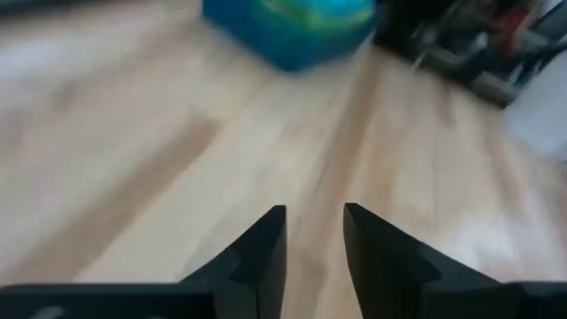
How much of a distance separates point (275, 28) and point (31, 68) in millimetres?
258

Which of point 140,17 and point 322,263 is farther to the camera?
point 140,17

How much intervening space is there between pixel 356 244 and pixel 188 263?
14.0 cm

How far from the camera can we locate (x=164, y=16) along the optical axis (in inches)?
16.06

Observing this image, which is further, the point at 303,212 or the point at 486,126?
the point at 486,126

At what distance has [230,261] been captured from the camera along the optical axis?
0.215 feet

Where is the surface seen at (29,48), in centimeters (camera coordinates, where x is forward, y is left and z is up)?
(28.0, 22.0, 9.6)

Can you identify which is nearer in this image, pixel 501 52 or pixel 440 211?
pixel 440 211

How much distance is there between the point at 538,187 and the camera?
0.452m

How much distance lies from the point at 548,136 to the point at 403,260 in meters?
0.634

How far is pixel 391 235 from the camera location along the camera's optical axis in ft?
0.261

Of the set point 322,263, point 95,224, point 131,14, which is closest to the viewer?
point 95,224

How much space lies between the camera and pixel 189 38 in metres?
0.391

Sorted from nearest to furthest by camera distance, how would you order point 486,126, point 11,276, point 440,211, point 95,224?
point 11,276, point 95,224, point 440,211, point 486,126

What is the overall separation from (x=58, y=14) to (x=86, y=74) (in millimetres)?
104

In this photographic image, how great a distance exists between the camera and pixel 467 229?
1.065ft

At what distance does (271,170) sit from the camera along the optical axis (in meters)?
0.284

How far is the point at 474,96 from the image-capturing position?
0.642 meters

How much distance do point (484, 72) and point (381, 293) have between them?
2.313 ft

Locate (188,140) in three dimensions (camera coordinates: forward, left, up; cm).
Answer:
(27.2, 7.9, 1.5)

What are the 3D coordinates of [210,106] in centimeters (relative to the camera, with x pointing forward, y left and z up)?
(31.4, 7.0, 5.1)

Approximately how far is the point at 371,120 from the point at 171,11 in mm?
295

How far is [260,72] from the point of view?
1.299ft
